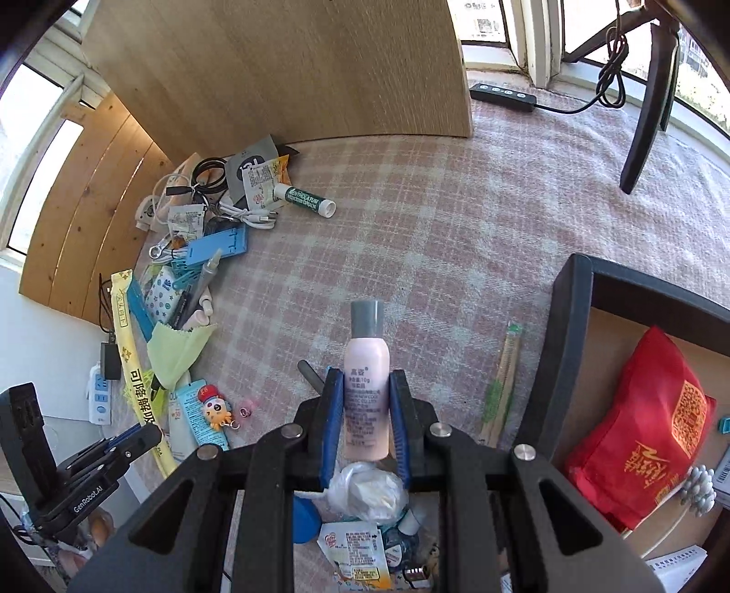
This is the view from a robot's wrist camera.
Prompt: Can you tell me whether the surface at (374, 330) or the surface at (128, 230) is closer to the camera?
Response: The surface at (374, 330).

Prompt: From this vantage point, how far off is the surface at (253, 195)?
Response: 272 mm.

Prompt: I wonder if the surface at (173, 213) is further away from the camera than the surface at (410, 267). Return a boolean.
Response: True

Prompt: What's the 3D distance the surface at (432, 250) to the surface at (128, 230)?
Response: 556 mm.

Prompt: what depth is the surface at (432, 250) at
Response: 195 mm.

